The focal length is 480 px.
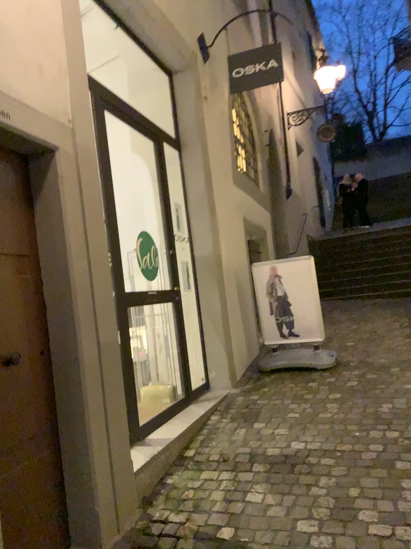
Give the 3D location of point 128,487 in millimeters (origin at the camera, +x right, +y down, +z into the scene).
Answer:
(-395, 1097, 2472)

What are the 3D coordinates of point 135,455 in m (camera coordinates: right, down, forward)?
(-0.41, 1.07, 2.83)

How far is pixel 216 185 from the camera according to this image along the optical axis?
498 centimetres

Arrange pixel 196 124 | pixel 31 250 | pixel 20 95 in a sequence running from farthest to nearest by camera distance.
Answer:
pixel 196 124 → pixel 31 250 → pixel 20 95

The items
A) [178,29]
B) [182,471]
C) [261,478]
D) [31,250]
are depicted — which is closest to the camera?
[31,250]

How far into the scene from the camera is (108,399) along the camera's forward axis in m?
2.47

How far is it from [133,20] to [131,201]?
60.5 inches

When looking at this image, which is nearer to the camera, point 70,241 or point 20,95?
point 20,95

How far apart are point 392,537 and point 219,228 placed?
3260 mm

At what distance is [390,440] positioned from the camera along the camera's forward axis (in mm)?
2990

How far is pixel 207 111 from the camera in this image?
497cm

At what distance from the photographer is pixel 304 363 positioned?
4.91 m

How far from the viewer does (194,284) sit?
456 centimetres

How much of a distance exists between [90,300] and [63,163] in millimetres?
712

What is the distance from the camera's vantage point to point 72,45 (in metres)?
2.60

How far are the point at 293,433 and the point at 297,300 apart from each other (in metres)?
1.87

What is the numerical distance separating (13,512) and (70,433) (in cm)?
42

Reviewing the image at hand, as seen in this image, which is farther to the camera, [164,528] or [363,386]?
[363,386]

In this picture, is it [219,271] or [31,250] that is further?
[219,271]

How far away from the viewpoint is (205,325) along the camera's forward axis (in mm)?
4534

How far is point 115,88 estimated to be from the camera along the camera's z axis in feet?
12.8

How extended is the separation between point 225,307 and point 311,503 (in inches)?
97.4

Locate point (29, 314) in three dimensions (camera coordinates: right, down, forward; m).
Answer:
(-0.83, 0.19, 2.25)
